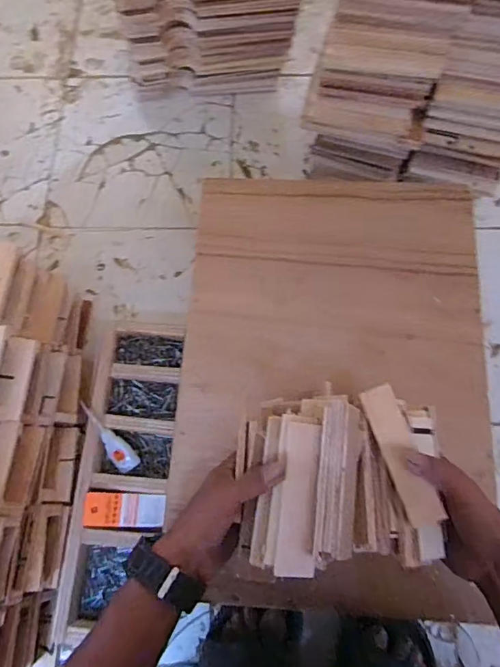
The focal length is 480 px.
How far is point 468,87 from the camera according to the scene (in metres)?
0.556

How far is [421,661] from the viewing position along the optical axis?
1.797 ft

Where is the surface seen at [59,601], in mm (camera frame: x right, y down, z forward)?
(-227, 320, 573)

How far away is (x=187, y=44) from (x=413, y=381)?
57.8cm

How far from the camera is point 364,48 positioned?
20.61 inches

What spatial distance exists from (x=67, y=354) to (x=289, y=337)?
11.99 inches

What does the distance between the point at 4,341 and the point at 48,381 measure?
11.6 cm

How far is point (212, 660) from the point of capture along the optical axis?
55.8 centimetres

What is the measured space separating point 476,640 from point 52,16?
1194 millimetres

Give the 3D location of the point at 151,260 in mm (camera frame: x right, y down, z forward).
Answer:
(-154, -114, 752)

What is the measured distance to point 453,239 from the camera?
23.27 inches

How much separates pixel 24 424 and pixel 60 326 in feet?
0.452

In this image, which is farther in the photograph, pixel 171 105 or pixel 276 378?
pixel 171 105

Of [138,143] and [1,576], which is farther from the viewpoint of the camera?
[138,143]

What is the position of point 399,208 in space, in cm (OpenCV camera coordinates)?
(19.7, -16.5, 63.0)

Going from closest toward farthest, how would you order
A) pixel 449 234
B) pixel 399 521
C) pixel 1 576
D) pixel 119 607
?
pixel 119 607, pixel 399 521, pixel 1 576, pixel 449 234

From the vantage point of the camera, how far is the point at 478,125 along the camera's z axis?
0.589m

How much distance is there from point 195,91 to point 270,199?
13.48 inches

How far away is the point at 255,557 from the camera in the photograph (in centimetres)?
39.0

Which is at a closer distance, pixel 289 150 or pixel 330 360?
pixel 330 360

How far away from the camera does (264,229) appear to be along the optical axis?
621 millimetres

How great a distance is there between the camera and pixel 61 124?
2.712 feet

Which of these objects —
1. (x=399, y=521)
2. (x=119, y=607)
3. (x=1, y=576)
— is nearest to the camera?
(x=119, y=607)
